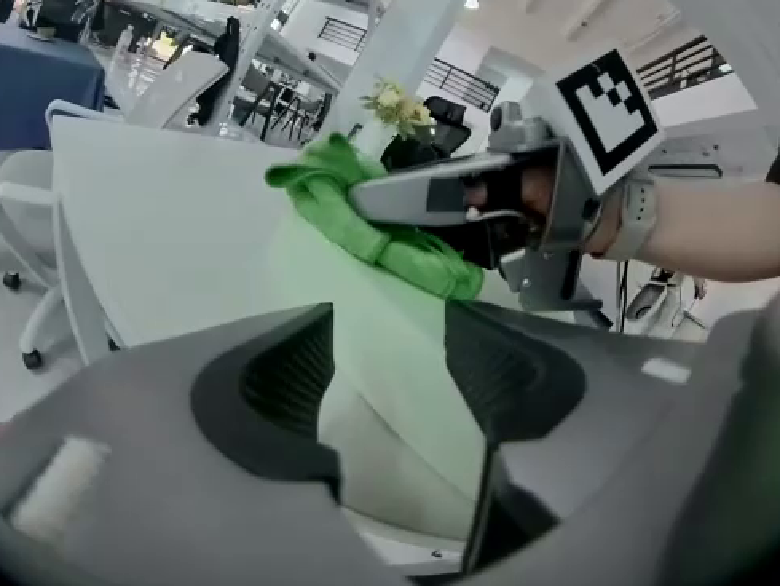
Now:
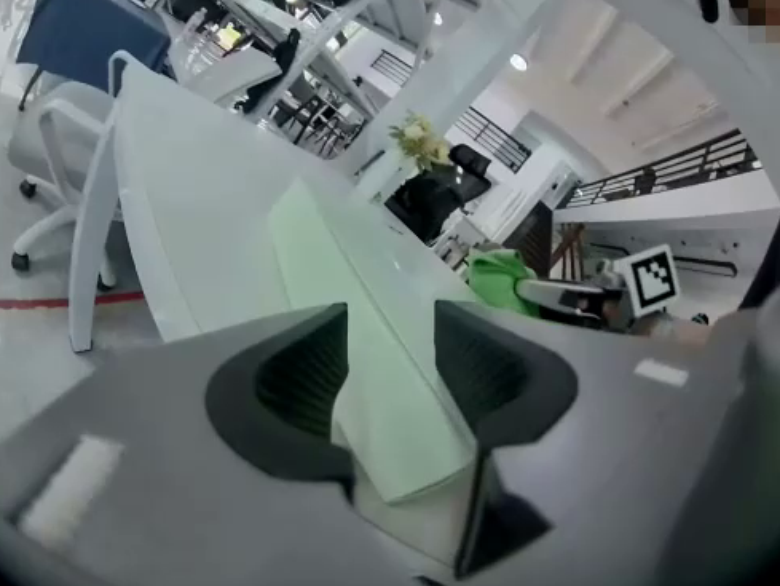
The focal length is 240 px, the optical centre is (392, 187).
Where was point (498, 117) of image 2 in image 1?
[459, 60]
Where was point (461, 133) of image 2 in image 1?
[428, 85]
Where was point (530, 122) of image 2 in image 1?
[492, 58]
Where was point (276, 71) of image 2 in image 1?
[223, 69]
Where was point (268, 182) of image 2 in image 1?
[254, 204]
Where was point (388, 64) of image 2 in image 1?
[336, 31]
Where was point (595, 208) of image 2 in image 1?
hidden
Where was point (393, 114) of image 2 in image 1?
[359, 83]
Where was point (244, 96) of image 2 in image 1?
[196, 106]
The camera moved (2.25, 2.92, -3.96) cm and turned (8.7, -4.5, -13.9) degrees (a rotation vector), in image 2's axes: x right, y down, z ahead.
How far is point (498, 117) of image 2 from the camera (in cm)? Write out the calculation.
Same point in image 1: (459, 60)
Lens distortion: too large to triangulate
Depth ≈ 643.4 cm
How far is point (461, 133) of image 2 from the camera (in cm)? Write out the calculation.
Same point in image 1: (428, 85)
Lens distortion: small
Without the rotation = (428, 85) rotated by (-8.7, 4.5, 13.9) degrees = (464, 137)
Disparity in y = 137 − 133 = 4 px, too small to triangulate
Depth ≈ 686.3 cm
